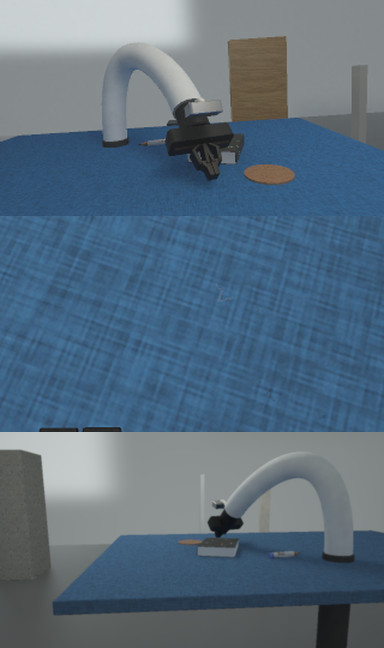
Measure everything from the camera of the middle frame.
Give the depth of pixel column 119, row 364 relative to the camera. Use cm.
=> 14.2 centimetres
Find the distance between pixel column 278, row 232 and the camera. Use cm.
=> 17.0 centimetres
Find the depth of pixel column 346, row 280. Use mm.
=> 166 millimetres
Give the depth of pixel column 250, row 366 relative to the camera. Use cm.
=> 14.9 centimetres
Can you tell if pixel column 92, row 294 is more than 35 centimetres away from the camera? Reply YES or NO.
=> NO
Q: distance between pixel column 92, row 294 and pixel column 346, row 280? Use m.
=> 0.087 metres
